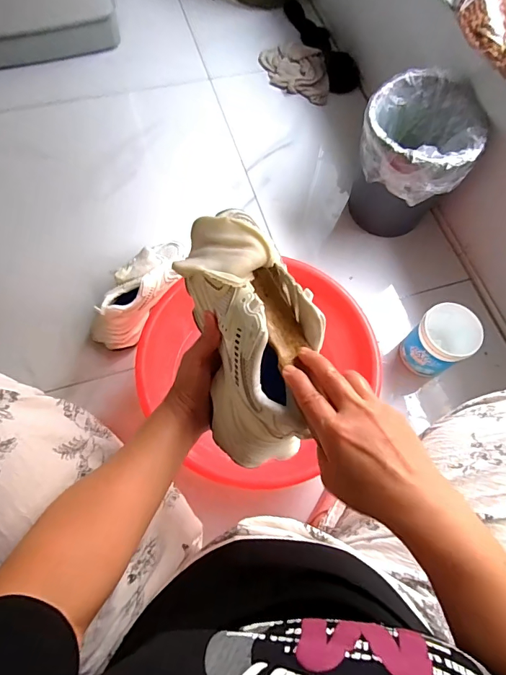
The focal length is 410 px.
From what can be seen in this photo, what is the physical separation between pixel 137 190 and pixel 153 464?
0.875 metres

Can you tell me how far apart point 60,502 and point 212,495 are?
1.417 feet

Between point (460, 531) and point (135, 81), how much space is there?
4.457ft

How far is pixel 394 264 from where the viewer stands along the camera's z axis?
101.1 centimetres

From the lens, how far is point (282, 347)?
38.8cm

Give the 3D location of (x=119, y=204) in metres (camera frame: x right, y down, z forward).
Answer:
(-0.340, -0.338, 1.049)

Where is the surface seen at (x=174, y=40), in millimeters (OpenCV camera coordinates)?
(-236, -897, 1244)

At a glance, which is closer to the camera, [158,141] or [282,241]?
[282,241]

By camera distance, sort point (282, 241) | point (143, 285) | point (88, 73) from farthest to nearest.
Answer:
point (88, 73), point (282, 241), point (143, 285)

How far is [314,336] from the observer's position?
1.285 feet

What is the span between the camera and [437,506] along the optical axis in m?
0.286

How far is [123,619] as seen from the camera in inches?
14.50

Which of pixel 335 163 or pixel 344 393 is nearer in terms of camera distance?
pixel 344 393

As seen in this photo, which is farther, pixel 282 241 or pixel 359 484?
pixel 282 241

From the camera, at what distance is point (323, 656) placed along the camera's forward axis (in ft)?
0.759

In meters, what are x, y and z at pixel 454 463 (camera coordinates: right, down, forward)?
(0.233, 0.145, 0.476)

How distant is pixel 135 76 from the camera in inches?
47.28

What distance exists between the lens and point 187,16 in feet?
4.273

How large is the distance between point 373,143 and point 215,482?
70.1cm

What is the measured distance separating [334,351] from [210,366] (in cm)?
38.1

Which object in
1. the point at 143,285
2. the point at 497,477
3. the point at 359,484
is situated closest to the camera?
the point at 359,484

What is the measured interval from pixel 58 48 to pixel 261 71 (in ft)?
1.963

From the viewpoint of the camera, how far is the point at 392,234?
101.1 centimetres
